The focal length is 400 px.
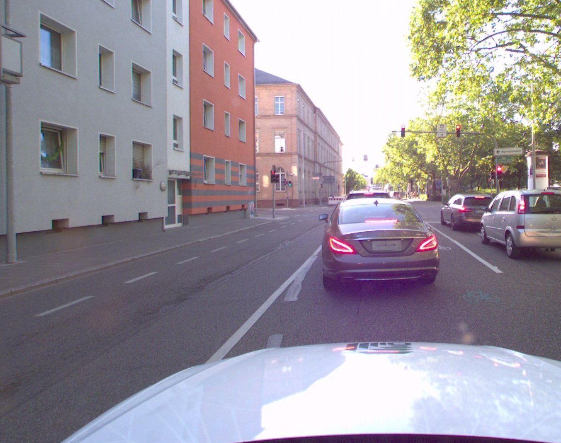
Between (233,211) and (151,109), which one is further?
(233,211)

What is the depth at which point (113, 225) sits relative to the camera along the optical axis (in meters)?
14.9

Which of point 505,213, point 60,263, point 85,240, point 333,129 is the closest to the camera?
point 505,213

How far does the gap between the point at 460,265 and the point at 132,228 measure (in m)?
11.8

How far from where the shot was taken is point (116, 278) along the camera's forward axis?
891 cm

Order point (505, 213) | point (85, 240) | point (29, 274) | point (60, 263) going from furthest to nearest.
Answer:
point (85, 240) → point (60, 263) → point (29, 274) → point (505, 213)

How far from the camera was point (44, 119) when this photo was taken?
11.8 metres

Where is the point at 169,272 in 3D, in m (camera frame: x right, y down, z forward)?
(-2.17, 1.02, 9.21)

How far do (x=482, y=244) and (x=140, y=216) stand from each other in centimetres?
1215

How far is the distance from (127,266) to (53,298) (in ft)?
9.97

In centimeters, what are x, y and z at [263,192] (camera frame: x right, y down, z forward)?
(-155, -326, 4618)

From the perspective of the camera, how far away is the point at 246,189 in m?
26.9

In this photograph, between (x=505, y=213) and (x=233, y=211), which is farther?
(x=233, y=211)

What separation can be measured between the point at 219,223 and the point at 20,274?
41.8 feet

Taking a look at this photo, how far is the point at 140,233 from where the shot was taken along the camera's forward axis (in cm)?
1623

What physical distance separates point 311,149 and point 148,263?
45.3m

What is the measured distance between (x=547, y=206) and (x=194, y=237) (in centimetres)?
1210

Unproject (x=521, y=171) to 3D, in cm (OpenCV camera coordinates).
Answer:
(3400, -686, 5070)

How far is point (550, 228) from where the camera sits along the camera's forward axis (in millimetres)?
7773

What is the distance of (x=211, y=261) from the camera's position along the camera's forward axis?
33.9 ft

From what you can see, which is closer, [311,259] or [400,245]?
[400,245]

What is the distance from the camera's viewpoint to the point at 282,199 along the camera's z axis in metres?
45.7

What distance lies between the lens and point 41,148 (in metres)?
11.8
